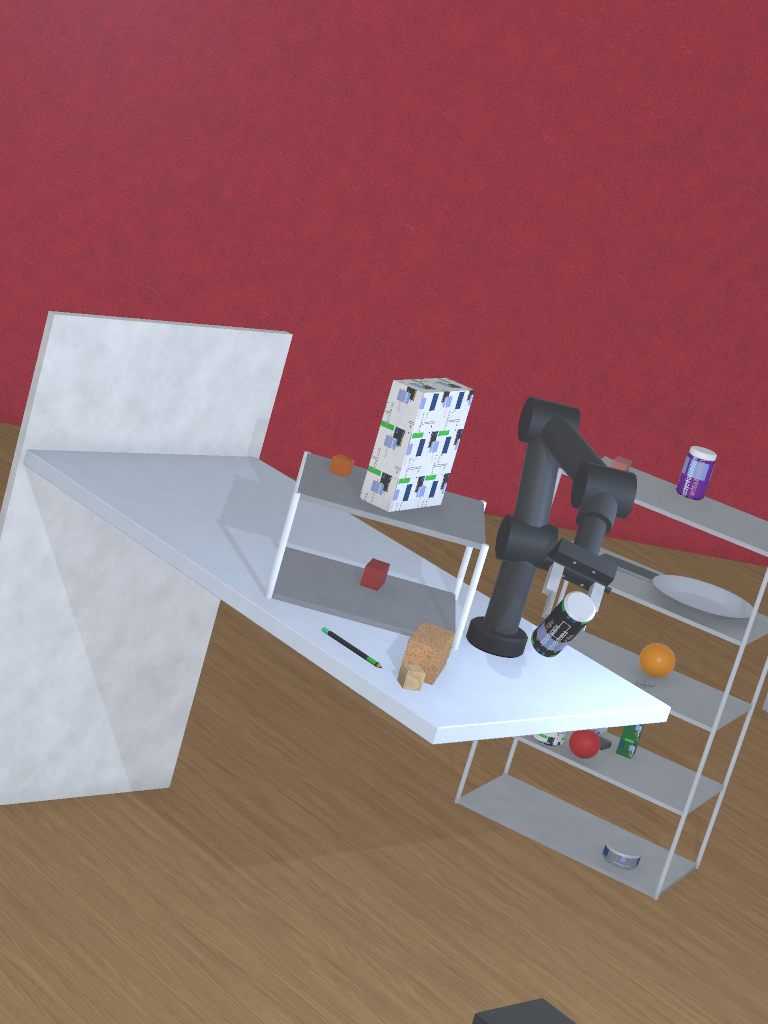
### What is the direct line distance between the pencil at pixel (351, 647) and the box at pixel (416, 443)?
About 0.37 m.

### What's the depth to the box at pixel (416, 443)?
About 3.63 m from the camera.

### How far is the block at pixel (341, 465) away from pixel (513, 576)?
Estimated: 0.36 m.

